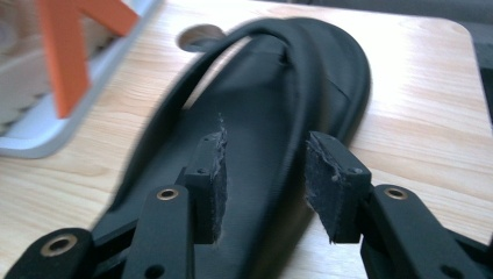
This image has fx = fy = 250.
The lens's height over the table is 15.1 cm.
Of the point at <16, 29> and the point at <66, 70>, the point at <16, 29> is higher.
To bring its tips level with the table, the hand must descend 5.5 cm.
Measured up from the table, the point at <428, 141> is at 0.0 cm.
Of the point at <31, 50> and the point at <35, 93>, the point at <35, 93> is lower.
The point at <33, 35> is 5.2 cm above the table.
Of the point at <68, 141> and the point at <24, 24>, the point at <68, 141> is lower.
